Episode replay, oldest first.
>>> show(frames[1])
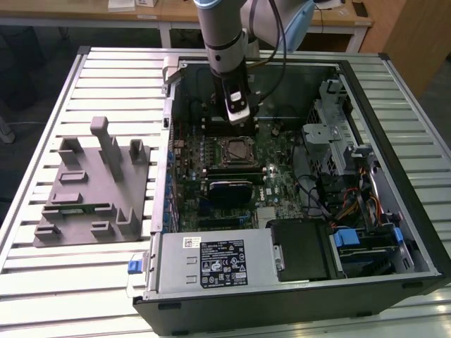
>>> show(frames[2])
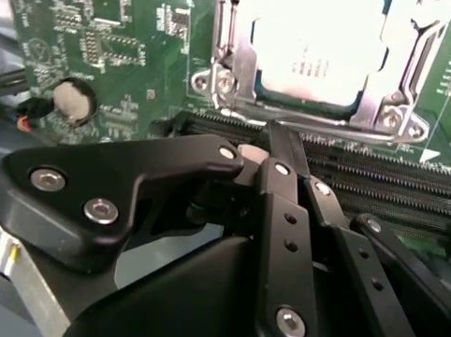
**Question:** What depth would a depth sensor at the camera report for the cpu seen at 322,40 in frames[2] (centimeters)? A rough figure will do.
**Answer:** The depth is 13 cm.

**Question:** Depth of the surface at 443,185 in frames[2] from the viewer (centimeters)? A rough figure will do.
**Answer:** 16 cm from the camera.

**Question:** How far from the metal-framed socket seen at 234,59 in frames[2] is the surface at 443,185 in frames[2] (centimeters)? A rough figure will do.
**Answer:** About 11 cm, straight-line.

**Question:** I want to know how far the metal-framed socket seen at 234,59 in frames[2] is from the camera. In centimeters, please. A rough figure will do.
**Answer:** Around 15 cm.

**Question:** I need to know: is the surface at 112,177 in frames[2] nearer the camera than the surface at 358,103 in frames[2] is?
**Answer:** yep

